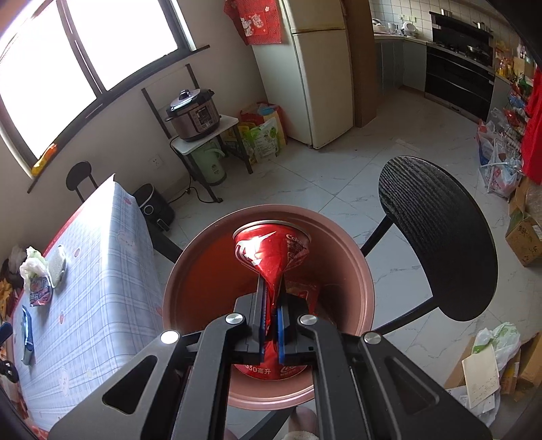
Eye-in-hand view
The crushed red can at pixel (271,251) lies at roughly 0.10 m from the camera.
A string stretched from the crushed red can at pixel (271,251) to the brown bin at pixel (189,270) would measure 0.22 m.
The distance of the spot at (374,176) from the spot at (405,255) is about 0.56 m.
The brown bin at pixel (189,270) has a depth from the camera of 0.28 m.
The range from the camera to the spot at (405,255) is 0.84 m.
